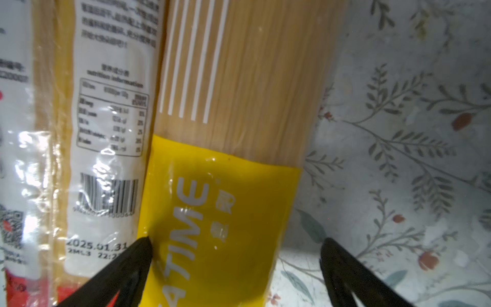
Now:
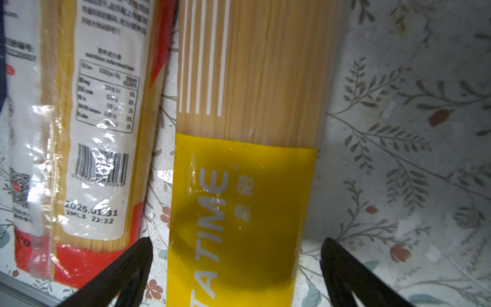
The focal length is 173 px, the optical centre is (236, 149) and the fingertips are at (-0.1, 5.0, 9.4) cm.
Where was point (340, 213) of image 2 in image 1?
[367, 224]
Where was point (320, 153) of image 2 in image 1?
[344, 163]
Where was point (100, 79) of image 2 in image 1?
[104, 100]
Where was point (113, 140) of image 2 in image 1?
[121, 166]
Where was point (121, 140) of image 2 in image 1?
[130, 165]
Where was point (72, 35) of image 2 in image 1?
[71, 51]
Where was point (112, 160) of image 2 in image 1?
[120, 188]
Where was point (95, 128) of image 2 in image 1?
[99, 154]
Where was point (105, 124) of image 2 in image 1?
[111, 149]
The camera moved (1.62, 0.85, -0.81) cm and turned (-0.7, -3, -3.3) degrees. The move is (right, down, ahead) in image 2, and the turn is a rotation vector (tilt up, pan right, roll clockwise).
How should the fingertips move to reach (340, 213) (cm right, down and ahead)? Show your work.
In image 1: (367, 224)
Lens distortion: small
Corrected for the turn = (367, 224) rotated by (0.7, 3, 3.3) degrees = (376, 233)
Disparity in x = 376 - 340 = 36 px
Pixels from centre = 376 - 236 = 140 px
Depth = (focal length × move right - pixels from centre × move ahead) / disparity = (173 × 1.62 - 140 × (-0.81)) / 36 = (280.26 - (-113.4)) / 36 = 393.66 / 36 = 10.9 cm
Right of the camera ≈ 6.6 cm
Down from the camera ≈ 3.8 cm
From the fingertips = (right, down, depth) - fingertips = (6.6, 3.8, 10.9) - (-0.1, 5.0, 9.4) = (6.7, -1.2, 1.5) cm
Between the fingers? no
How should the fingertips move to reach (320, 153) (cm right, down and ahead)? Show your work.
In image 1: (344, 163)
Lens distortion: small
Corrected for the turn = (344, 163) rotated by (0.7, 3, 3.3) degrees = (356, 168)
Disparity in x = 356 - 320 = 36 px
Pixels from centre = 356 - 236 = 120 px
Depth = (focal length × move right - pixels from centre × move ahead) / disparity = (173 × 1.62 - 120 × (-0.81)) / 36 = (280.26 - (-97.2)) / 36 = 377.46 / 36 = 10.5 cm
Right of the camera = (x - centre x) × depth / focal length = (320 - 236) × 10.5 / 173 = 5.1 cm
Down from the camera = (y - centre y) × depth / focal length = (153 - 149) × 10.5 / 173 = 0.2 cm
From the fingertips = (right, down, depth) - fingertips = (5.1, 0.2, 10.5) - (-0.1, 5.0, 9.4) = (5.2, -4.8, 1.1) cm
Between the fingers? no
